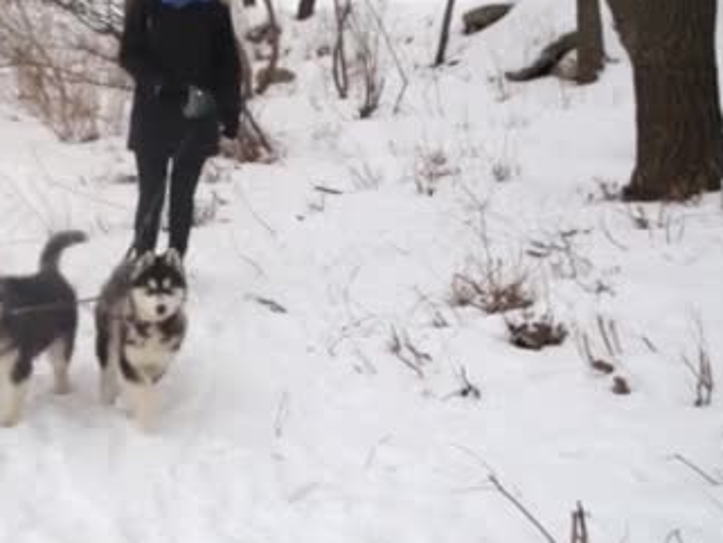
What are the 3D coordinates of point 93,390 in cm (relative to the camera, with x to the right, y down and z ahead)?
(-152, 68, 417)

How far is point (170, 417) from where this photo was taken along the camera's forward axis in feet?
12.9

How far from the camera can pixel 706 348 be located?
4375 mm

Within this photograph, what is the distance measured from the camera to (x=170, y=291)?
3.44m

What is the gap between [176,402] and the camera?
4093mm

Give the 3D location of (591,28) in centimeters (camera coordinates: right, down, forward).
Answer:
(366, -397, 1301)

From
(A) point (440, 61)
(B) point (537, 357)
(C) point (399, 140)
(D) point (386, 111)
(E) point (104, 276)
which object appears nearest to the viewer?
(B) point (537, 357)

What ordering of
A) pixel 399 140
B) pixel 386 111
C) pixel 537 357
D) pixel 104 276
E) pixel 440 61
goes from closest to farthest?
1. pixel 537 357
2. pixel 104 276
3. pixel 399 140
4. pixel 386 111
5. pixel 440 61

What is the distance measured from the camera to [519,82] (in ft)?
45.7

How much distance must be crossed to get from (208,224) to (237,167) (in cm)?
214

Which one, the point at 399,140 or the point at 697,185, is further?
the point at 399,140

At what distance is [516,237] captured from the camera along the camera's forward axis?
6.35 metres

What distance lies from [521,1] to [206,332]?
1417 cm

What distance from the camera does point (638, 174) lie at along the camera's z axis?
22.5ft

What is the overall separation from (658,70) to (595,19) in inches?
281

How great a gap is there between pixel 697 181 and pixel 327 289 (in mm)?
3243

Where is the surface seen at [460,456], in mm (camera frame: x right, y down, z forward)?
(426, 829, 3598)

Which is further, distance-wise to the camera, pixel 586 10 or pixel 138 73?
pixel 586 10

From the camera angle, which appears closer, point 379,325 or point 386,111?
point 379,325

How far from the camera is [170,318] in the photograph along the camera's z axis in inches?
142

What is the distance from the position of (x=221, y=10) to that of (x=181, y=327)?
2180 mm

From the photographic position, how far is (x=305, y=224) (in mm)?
7076

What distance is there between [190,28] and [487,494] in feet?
10.3
